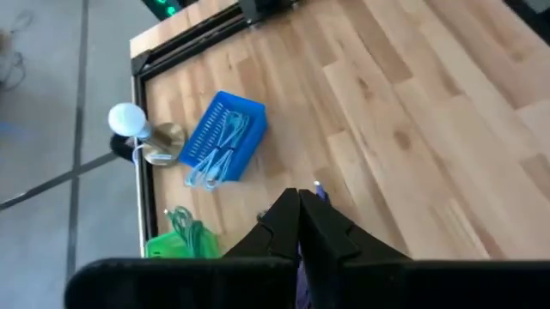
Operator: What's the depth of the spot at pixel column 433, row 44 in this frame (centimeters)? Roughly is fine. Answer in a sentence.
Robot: Looking through the camera, the spot at pixel column 433, row 44 is about 49 centimeters away.
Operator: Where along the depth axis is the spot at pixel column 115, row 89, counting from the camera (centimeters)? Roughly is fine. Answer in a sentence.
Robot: Relative to the camera, the spot at pixel column 115, row 89 sits at a depth of 218 centimeters.
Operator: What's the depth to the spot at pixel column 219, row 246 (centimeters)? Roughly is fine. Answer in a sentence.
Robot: The estimated depth of the spot at pixel column 219, row 246 from the camera is 49 centimeters.
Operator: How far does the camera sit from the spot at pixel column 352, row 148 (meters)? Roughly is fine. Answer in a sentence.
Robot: Along the camera's viewing axis, the spot at pixel column 352, row 148 is 0.48 meters out.
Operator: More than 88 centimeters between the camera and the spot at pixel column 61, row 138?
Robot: Yes
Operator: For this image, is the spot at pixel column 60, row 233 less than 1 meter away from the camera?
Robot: No
